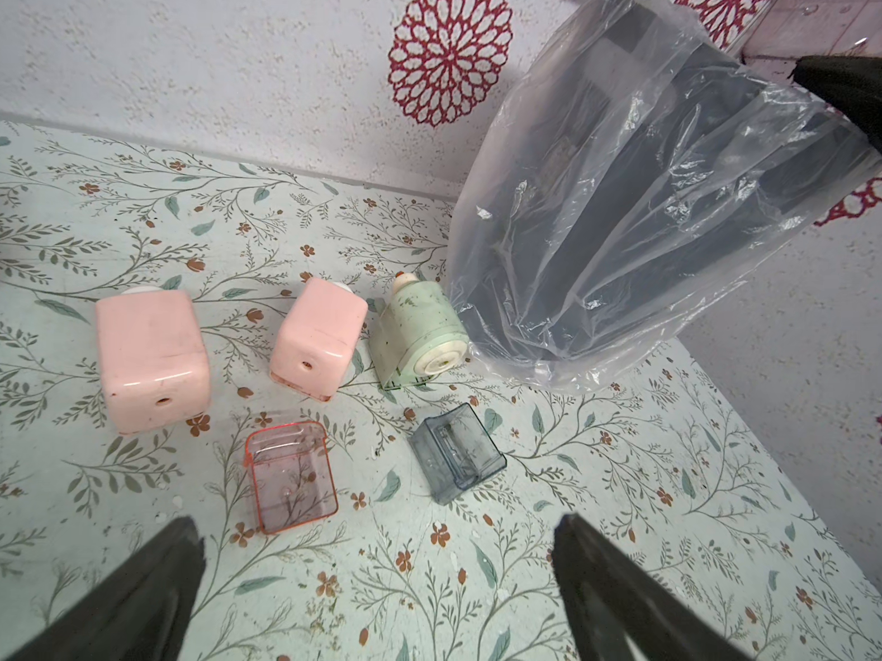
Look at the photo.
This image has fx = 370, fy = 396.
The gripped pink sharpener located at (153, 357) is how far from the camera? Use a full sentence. The distance between the lens and the gripped pink sharpener located at (153, 357) is 20.5 cm.
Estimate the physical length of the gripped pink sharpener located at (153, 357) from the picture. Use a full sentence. The estimated length of the gripped pink sharpener located at (153, 357) is 7.9 cm.
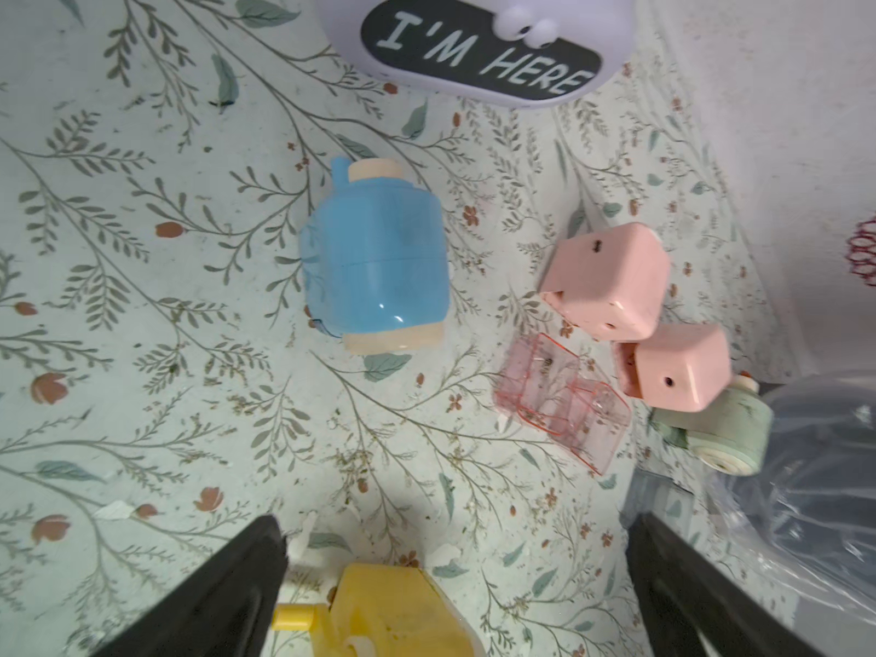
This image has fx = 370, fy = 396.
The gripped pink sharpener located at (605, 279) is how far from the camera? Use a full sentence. The distance between the lens and the gripped pink sharpener located at (605, 279) is 24.9 cm.
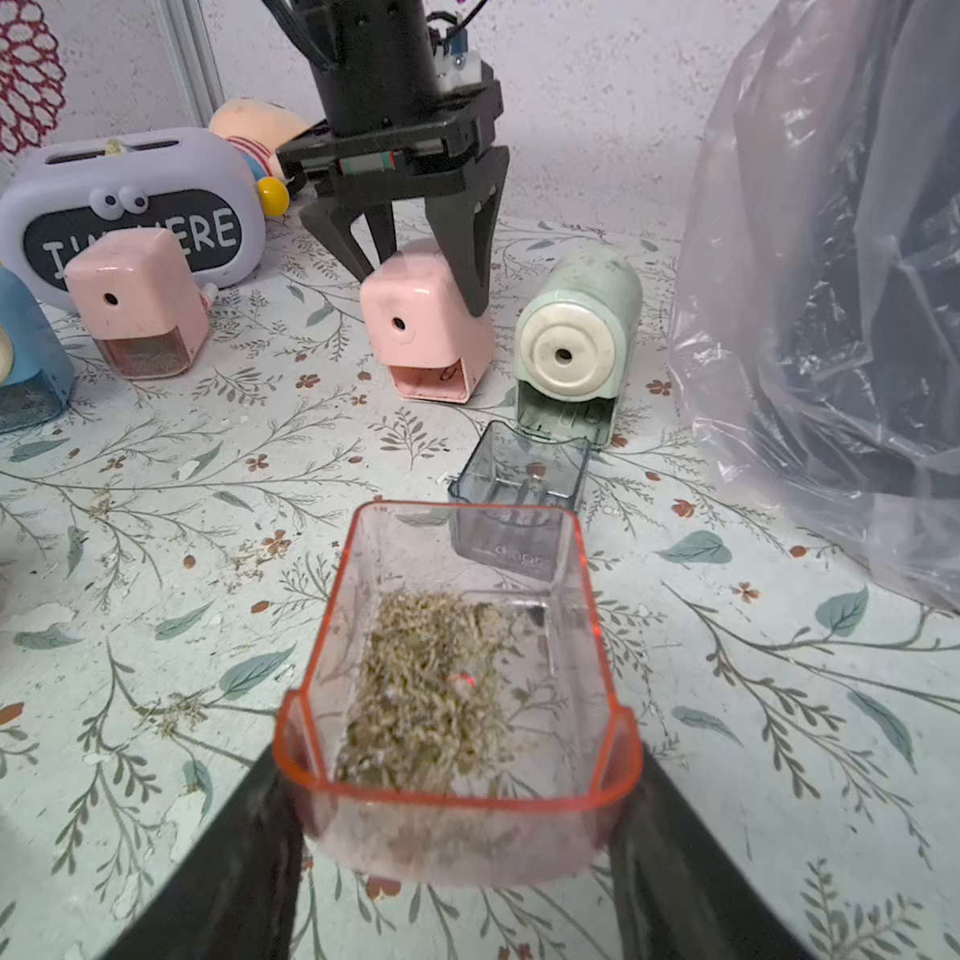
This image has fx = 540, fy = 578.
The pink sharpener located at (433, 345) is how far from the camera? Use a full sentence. The distance between the lens and the pink sharpener located at (433, 345) is 30.7 cm.
